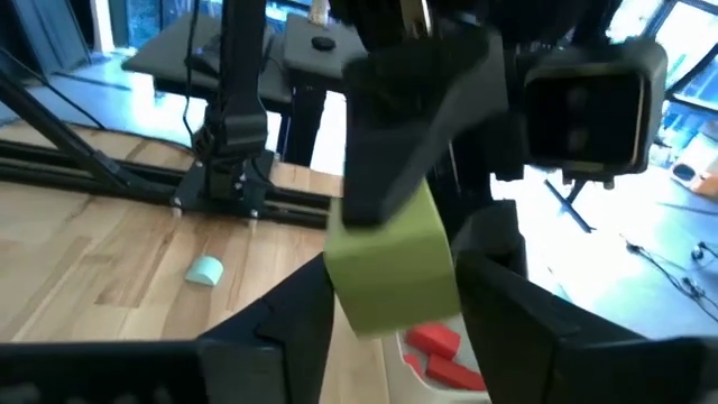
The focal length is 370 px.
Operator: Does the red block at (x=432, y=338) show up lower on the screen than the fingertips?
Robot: Yes.
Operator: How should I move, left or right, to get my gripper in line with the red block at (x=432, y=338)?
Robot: That's right.
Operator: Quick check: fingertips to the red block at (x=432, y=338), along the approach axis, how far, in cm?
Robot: Still 25.2 cm.
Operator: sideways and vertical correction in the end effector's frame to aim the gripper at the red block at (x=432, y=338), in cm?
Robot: The alignment correction needed for the red block at (x=432, y=338) in the gripper's frame is 6.8 cm to the right and 24.7 cm down.
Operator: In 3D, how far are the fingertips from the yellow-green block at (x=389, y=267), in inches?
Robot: The fingertips are 0.6 in from the yellow-green block at (x=389, y=267).
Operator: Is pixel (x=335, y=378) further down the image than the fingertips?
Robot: Yes.
